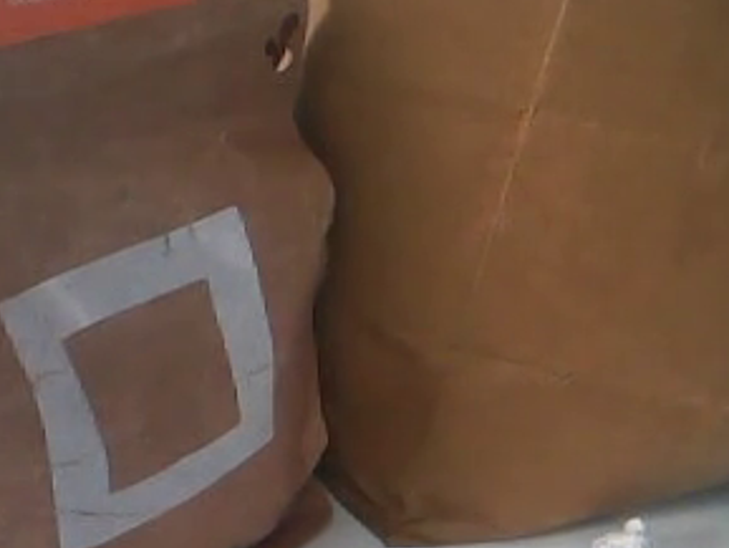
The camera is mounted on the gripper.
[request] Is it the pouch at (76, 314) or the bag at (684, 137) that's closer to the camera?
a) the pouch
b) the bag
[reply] a)
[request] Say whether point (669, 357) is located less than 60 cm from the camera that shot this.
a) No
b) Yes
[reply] b)
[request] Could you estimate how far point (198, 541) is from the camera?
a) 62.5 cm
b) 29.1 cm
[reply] b)
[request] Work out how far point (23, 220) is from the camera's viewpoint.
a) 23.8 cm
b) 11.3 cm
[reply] a)
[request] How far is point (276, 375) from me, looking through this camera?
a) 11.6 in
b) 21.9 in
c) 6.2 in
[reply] a)
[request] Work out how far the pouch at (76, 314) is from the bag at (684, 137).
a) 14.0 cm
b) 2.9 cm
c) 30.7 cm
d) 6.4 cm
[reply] a)
